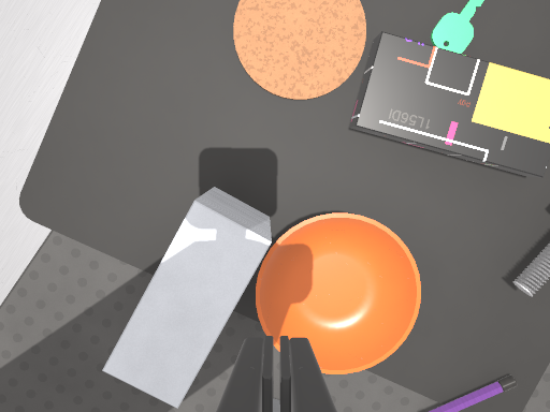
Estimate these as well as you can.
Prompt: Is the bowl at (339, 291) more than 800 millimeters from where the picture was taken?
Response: No.

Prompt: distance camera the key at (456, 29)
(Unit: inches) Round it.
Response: 13 inches.

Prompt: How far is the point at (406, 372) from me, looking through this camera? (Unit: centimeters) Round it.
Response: 35 centimeters.

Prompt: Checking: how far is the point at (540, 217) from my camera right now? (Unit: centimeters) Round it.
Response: 34 centimeters.

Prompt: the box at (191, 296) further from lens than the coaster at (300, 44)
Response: No.

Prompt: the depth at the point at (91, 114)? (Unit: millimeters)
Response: 324 millimeters.

